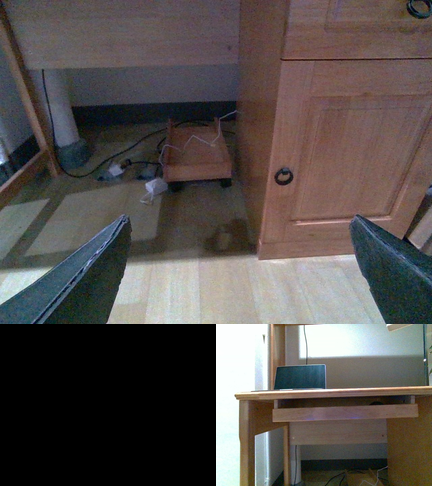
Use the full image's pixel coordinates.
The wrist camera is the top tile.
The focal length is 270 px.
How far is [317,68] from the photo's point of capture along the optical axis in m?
0.48

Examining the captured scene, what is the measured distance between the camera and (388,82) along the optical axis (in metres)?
0.51

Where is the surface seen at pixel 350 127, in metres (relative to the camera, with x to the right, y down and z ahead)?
(0.278, -0.079, 0.554)

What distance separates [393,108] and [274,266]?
0.47 m

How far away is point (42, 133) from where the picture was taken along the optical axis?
1019mm

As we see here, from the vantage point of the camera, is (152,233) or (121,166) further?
(121,166)

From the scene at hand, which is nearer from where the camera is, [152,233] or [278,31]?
[278,31]

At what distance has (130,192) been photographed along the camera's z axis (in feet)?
3.32

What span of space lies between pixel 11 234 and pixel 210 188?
0.66m

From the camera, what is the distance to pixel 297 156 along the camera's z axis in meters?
0.58

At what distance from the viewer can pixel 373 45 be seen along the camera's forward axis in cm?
46.4

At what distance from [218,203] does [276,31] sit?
607mm

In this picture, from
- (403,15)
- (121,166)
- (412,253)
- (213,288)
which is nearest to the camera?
(412,253)

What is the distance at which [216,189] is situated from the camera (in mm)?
1019

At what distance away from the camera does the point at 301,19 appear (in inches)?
17.22

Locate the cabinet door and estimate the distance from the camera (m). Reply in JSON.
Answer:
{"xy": [344, 149], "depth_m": 0.582}

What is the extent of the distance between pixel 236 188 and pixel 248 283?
40.3 cm

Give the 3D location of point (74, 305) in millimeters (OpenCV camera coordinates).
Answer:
(-36, 36, 68)
